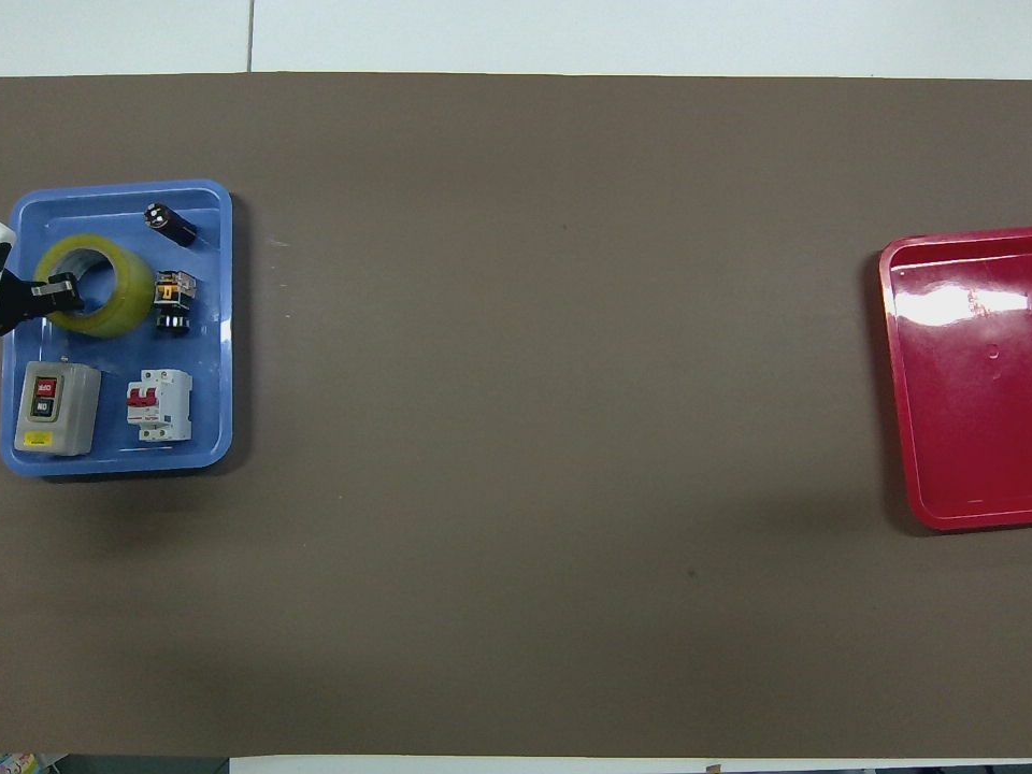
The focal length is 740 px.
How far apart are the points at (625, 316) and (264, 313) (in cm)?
42.4
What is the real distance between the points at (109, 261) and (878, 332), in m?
0.89
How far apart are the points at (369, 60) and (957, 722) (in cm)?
102.7
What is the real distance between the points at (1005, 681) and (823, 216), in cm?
56.4
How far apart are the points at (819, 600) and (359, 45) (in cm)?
86.0
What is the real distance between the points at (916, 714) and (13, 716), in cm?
99.8
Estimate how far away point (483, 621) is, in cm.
83.2
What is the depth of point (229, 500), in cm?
83.9
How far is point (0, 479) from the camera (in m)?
0.84
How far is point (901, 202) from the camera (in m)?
0.88
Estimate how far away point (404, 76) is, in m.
0.90
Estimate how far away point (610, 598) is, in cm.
83.6
